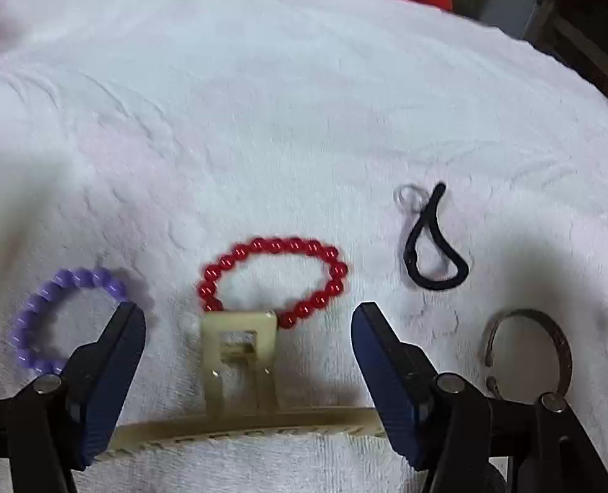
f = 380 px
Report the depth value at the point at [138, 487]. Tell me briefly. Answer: Estimated at 4.5 inches.
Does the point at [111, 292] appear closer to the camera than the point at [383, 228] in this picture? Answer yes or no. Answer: yes
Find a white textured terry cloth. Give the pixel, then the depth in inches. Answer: [245, 108], 9.5 inches
